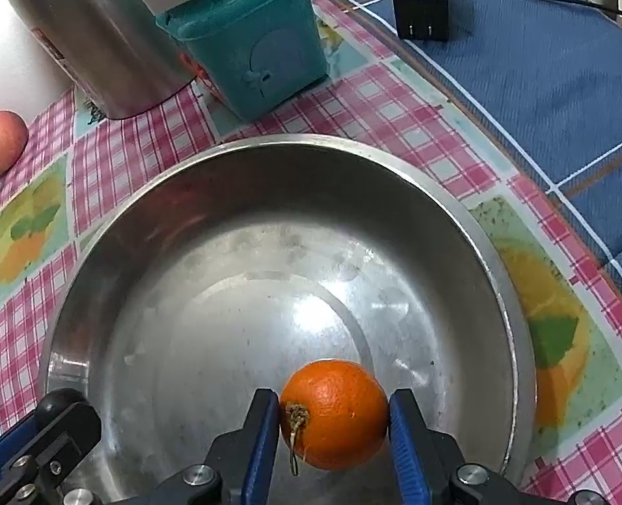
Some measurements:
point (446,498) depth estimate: 0.065 m.
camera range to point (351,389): 0.112 m.
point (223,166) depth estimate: 0.201 m.
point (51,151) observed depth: 0.323 m.
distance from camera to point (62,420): 0.121 m.
